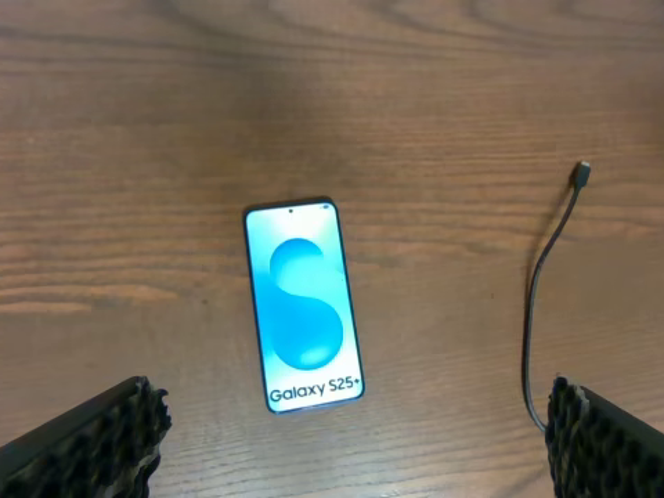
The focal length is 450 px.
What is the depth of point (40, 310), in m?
0.321
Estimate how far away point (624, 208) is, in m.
0.430
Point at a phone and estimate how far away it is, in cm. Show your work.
Pixel: (309, 346)
Edge pixels: (288, 202), (317, 405)
Span in the image = sqrt((317 - 288)^2 + (405 - 202)^2) = 205 px
Physical span: about 15.9 cm
Depth = focal length * physical span / span in the image = 450 * 15.9 / 205 = 34.9 cm
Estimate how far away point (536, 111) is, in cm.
43.3
